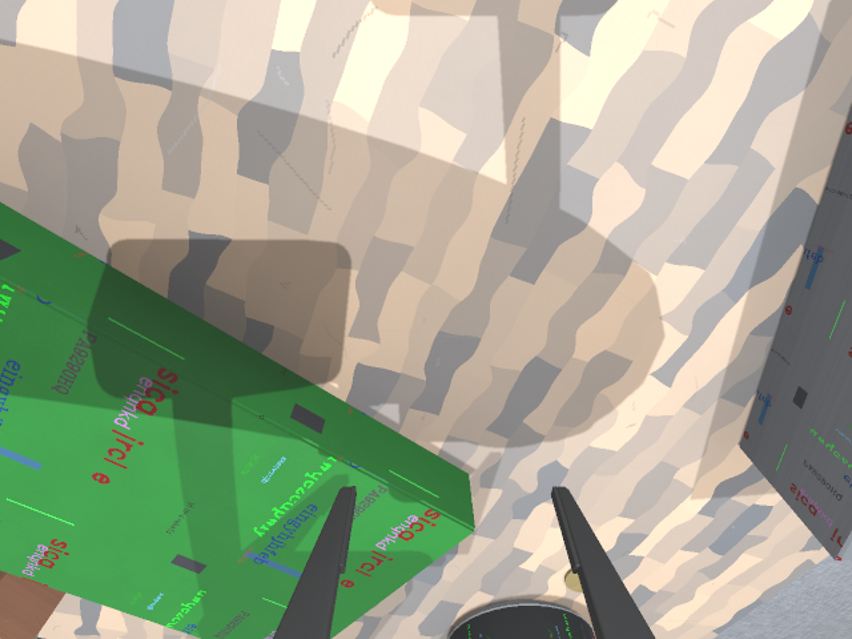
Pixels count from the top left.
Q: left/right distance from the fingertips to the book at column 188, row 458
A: 8.9 cm to the left.
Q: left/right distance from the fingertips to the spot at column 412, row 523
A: 1.4 cm to the left.
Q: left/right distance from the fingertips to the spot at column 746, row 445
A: 12.2 cm to the right.
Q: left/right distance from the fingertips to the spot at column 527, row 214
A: 2.3 cm to the right.
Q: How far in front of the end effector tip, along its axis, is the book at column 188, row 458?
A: 1.1 cm.
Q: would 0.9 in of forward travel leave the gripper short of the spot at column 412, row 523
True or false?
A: False.
